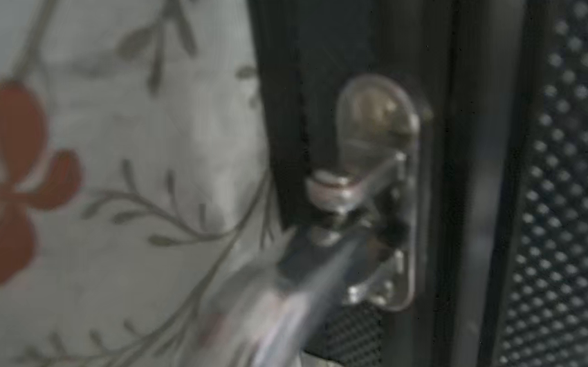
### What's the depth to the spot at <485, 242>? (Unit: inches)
about 2.5 inches

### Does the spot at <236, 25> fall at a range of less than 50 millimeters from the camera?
no

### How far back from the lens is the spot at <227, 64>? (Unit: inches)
about 2.8 inches

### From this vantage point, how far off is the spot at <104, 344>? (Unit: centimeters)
about 6.0 centimeters

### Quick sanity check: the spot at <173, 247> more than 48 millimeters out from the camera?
yes

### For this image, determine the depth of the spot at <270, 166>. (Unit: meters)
about 0.079 meters

